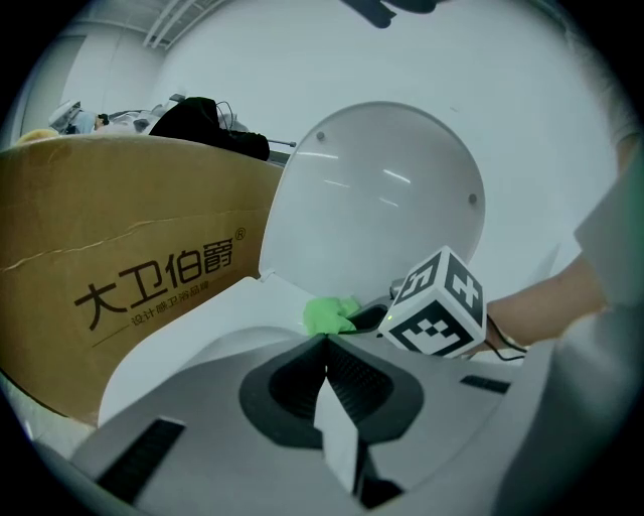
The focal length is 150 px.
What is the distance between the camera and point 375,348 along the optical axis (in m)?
0.082

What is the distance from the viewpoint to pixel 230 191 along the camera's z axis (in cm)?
27.4

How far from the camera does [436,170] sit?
0.599 feet

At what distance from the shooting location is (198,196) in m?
0.214

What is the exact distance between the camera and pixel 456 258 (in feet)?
0.372

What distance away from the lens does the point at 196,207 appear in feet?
0.726

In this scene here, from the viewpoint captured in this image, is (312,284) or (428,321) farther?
(312,284)

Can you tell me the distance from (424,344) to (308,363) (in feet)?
0.310

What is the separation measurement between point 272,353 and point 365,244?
0.215 meters

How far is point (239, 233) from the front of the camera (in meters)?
0.356

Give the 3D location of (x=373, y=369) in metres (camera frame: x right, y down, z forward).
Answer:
(0.025, 0.053, 0.062)

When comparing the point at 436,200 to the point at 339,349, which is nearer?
the point at 339,349

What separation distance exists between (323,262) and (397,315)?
0.610ft

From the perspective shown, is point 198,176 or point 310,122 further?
point 310,122

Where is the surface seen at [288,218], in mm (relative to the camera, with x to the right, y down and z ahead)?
(-65, -78, 280)

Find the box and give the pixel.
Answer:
(132, 252)

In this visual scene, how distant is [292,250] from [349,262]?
11.4 centimetres

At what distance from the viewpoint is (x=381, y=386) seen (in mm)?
56
